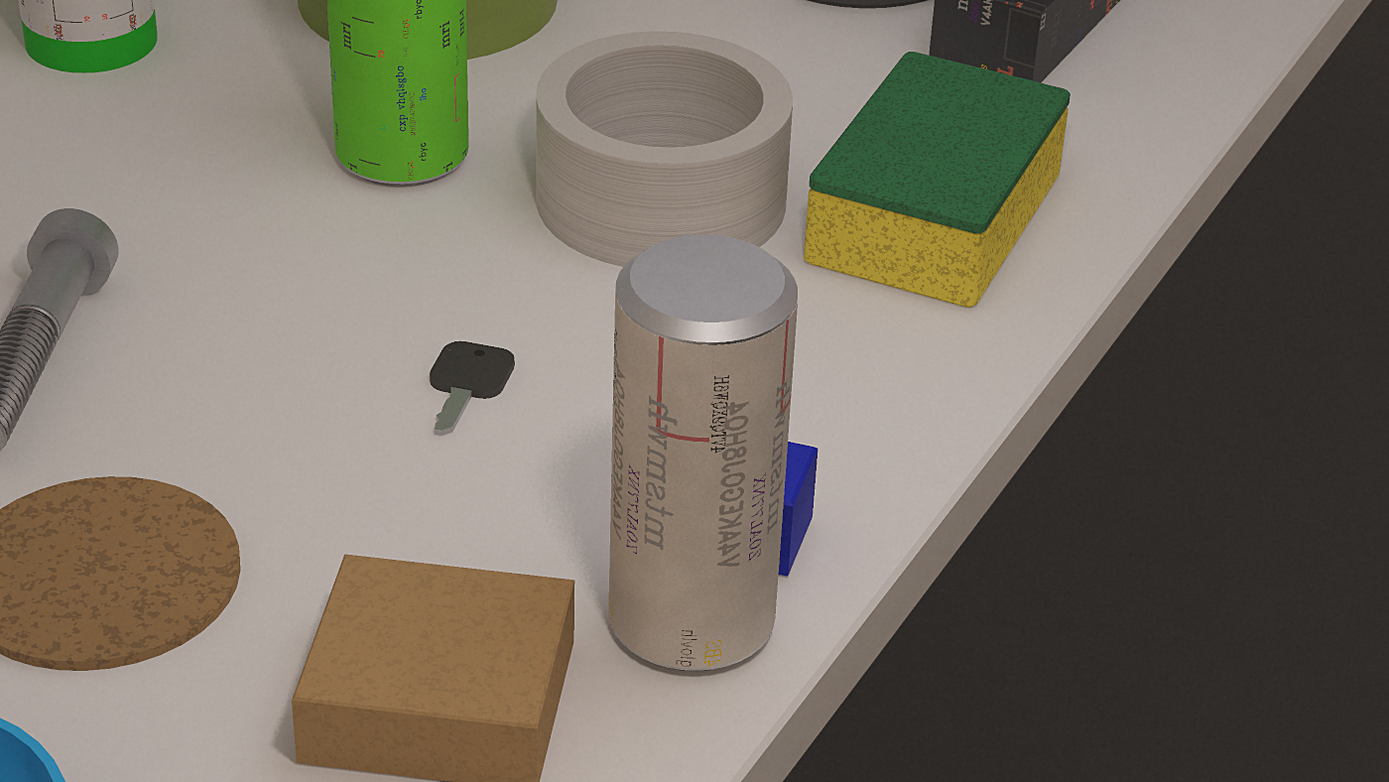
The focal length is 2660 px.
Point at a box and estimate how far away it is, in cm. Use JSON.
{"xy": [435, 672], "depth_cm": 78.9}
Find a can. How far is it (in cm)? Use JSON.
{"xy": [699, 449], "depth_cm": 77.4}
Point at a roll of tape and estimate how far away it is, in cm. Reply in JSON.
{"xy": [661, 108], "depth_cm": 106.6}
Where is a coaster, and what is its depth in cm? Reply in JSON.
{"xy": [110, 572], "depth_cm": 85.4}
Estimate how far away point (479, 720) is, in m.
0.77
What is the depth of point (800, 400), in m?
0.95
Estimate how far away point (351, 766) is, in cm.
79.2
